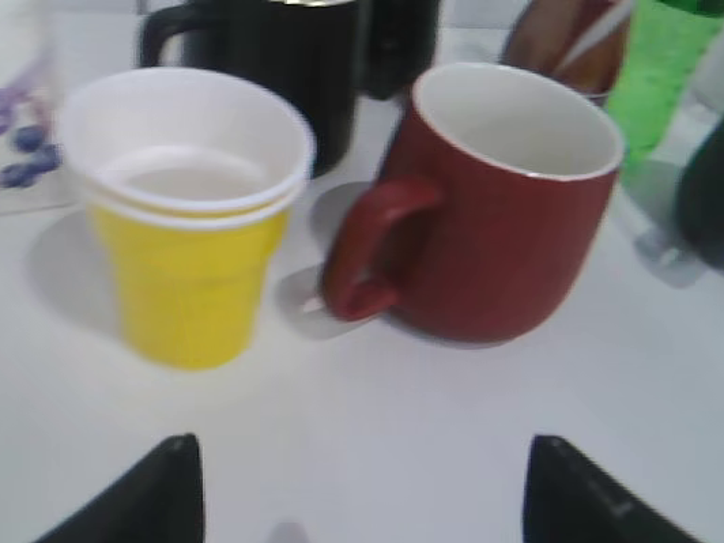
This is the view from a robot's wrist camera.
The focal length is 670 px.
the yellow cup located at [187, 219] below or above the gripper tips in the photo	Above.
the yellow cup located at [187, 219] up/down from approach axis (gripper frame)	3.3 centimeters up.
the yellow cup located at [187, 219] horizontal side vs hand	Left.
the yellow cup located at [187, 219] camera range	17.9 centimeters.
